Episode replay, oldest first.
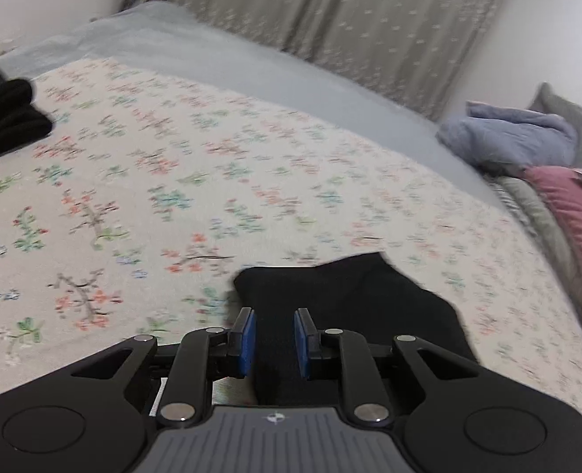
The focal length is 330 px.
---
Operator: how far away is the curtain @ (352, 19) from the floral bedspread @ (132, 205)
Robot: About 224.3 centimeters.
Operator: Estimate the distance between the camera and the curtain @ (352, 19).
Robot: About 187.1 centimeters.
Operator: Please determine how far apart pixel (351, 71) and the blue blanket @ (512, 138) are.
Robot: About 145.4 centimeters.
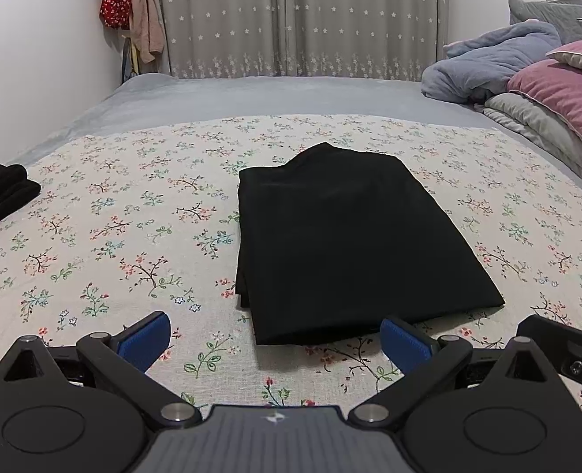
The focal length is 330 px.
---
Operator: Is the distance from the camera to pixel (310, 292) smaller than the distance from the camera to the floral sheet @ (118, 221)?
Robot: Yep.
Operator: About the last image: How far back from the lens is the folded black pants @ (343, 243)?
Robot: About 30.1 centimeters.
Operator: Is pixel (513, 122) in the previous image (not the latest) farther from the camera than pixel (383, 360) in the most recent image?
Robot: Yep.
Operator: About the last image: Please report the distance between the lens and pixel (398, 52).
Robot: About 207.4 centimeters.
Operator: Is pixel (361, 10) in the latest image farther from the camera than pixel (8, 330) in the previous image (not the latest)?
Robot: Yep.
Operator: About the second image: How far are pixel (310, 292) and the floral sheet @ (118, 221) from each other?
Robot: About 26.4 centimeters.
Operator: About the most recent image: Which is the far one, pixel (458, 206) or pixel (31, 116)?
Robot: Pixel (31, 116).
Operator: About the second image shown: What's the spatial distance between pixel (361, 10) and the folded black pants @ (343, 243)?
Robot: About 233.8 centimeters.
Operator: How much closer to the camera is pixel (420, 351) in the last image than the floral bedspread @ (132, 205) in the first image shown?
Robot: 17.0 centimeters.
